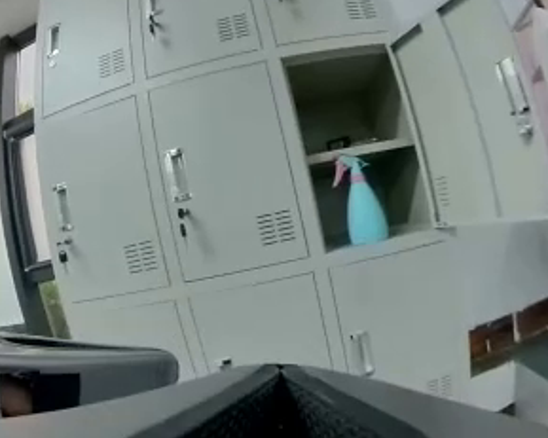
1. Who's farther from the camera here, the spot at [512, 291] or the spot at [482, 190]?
The spot at [512, 291] is the farther one.
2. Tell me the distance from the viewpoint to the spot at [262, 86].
Roughly 55.1 cm from the viewpoint.
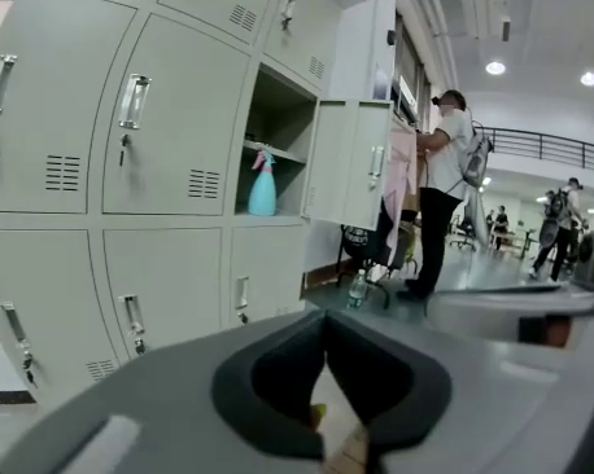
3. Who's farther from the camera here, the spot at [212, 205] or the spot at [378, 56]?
The spot at [378, 56] is the farther one.
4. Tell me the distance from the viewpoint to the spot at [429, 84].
Roughly 265.5 cm from the viewpoint.
